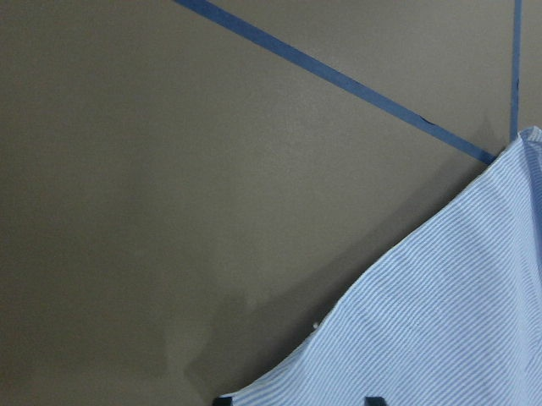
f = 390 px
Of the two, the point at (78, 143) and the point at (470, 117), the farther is the point at (470, 117).
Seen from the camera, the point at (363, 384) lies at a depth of 206 mm.
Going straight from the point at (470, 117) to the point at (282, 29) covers 160 mm.
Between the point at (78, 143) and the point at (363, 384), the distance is 183 mm.
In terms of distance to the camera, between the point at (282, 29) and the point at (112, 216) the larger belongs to the point at (282, 29).
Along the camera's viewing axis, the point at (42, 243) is 161 mm out.
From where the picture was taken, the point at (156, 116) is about 189 mm away.
